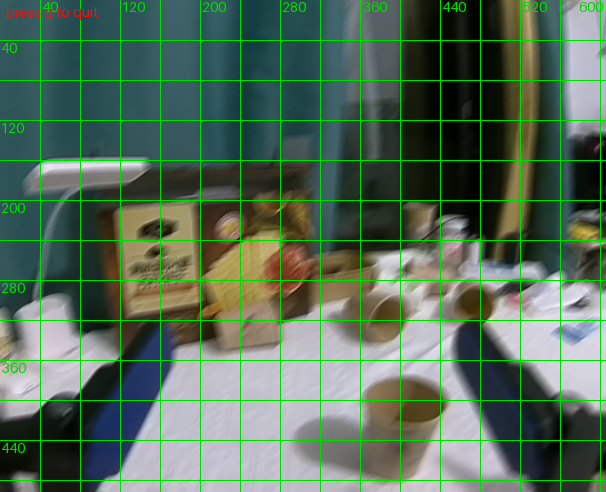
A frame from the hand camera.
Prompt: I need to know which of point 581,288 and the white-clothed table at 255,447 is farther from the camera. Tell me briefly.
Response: Point 581,288 is further away.

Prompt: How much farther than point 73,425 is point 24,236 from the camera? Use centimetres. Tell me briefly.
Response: 40.3 centimeters farther.

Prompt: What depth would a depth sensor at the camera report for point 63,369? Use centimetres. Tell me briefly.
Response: Its depth is about 42.4 centimeters.

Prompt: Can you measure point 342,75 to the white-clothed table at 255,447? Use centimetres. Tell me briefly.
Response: Roughly 62.0 centimeters.

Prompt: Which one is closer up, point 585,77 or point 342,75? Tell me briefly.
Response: That's point 342,75.

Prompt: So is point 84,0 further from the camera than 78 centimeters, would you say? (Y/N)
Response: N

